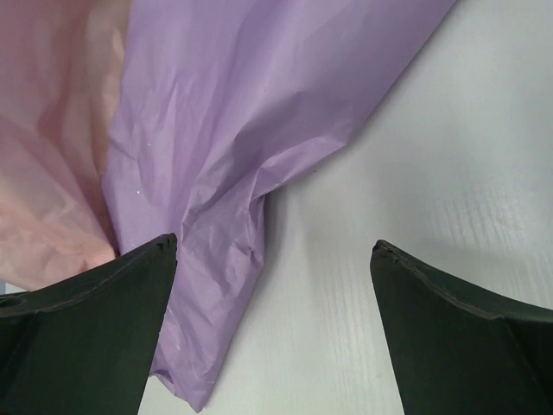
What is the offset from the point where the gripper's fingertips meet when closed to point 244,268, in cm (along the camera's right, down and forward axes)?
(-1.7, 1.8, 5.0)

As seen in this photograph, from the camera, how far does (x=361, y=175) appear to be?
20.6 centimetres

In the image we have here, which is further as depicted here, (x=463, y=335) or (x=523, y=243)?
(x=523, y=243)

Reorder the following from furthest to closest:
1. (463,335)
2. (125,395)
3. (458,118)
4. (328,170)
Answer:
(328,170) > (458,118) > (125,395) > (463,335)

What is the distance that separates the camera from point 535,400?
0.059m

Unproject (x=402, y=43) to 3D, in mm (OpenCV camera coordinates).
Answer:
(59, -77, 159)

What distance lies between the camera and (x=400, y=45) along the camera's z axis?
0.521ft

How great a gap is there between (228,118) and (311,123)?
43mm

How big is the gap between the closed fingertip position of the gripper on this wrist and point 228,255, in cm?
6.0

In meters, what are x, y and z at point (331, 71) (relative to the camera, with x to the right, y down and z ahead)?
(0.025, -0.063, 0.156)

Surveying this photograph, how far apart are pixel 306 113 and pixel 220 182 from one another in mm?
59

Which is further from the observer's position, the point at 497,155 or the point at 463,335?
the point at 497,155

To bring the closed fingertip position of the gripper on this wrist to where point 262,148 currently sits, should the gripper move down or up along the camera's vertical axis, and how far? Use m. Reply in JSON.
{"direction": "up", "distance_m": 0.049}

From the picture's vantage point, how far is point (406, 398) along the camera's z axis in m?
0.109

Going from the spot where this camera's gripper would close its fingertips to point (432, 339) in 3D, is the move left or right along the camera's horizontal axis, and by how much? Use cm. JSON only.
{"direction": "right", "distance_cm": 4.5}

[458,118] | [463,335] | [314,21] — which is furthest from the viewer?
[458,118]

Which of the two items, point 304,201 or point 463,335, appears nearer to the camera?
point 463,335

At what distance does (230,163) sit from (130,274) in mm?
92

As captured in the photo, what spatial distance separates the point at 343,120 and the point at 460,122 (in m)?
0.060

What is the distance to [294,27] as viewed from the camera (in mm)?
153

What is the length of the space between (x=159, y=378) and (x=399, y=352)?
252 mm

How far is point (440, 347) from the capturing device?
86mm

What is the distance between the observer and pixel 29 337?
0.204 feet

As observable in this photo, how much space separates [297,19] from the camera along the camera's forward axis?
5.96 inches

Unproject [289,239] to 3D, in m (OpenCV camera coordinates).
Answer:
(0.008, 0.022, 0.238)

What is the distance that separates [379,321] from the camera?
195 mm

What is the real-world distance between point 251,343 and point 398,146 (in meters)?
0.174
